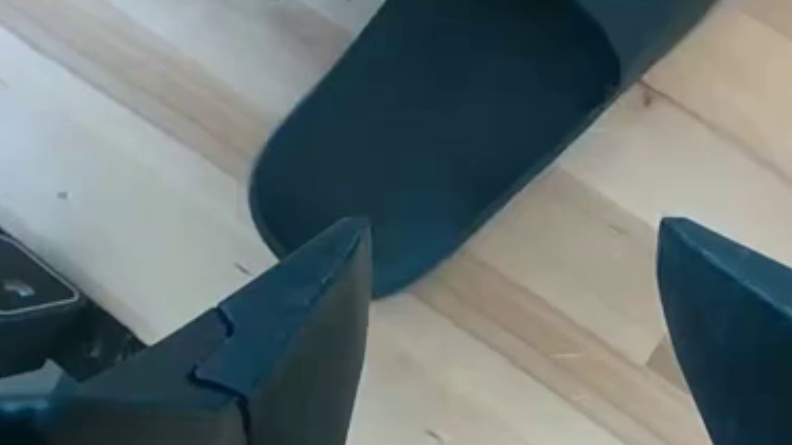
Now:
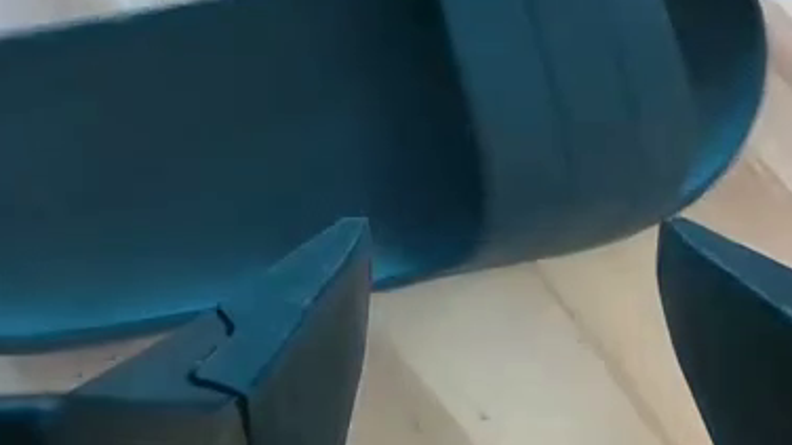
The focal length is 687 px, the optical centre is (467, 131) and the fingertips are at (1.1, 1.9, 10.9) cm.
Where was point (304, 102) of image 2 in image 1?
[473, 41]
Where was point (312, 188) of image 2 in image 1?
[497, 95]
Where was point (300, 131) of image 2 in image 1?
[478, 62]
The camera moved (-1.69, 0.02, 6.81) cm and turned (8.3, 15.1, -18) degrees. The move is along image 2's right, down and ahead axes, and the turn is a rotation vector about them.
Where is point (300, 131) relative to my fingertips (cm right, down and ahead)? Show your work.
Match in image 1: (478, 62)
Lens distortion: small
With the camera's turn undone = (478, 62) rotated by (-8.3, -15.1, 18) degrees = (302, 138)
Shift in y = 138 - 131 = 7 px, too small to triangulate
Estimated depth ≈ 16.6 cm
Right of the camera = (x - centre x) * depth / focal length = (300 - 467) * 16.6 / 687 = -4.0 cm
Down from the camera = (y - centre y) * depth / focal length = (131 - 131) * 16.6 / 687 = 0.0 cm
Offset = (right, down, depth) - fingertips = (-4.0, 0.0, 16.6) - (1.1, 1.9, 10.9) = (-5.1, -1.9, 5.7) cm
Between the fingers? no
